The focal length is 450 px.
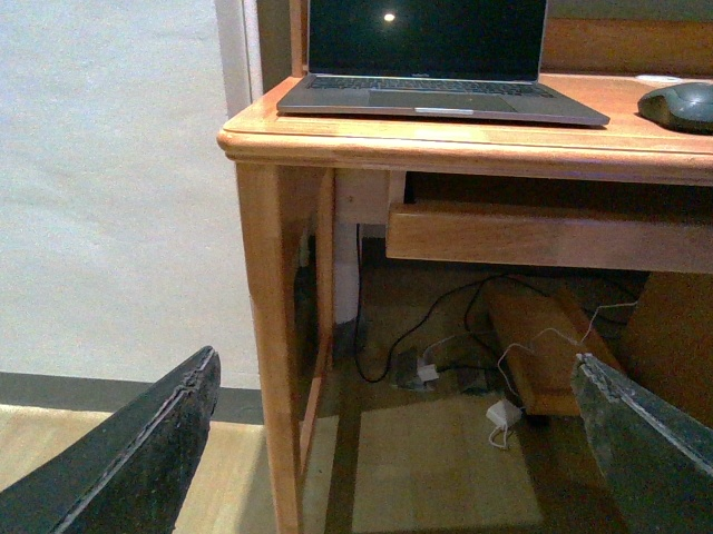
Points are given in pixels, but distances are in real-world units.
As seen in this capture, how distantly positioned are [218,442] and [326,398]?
264 millimetres

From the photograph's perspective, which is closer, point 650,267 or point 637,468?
point 637,468

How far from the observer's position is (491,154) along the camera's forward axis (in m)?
0.34

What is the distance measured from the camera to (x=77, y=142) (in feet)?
2.14

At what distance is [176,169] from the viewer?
0.67m

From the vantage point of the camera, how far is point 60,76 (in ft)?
1.98

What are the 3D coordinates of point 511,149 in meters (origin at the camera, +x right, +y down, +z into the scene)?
(0.119, -0.095, 0.339)

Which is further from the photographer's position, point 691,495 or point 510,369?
point 510,369

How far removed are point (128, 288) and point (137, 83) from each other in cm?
35.6

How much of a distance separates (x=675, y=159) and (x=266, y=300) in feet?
1.22

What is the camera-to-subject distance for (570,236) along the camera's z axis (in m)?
0.37

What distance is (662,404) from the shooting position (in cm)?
8.0

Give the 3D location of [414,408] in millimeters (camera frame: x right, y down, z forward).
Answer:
(141, 324, 1061)

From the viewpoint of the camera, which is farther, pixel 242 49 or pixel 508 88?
pixel 242 49

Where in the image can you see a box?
(535,345)

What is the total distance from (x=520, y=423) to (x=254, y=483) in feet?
2.00

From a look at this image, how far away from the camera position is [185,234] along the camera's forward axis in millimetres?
730

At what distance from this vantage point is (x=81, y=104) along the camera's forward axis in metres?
0.62
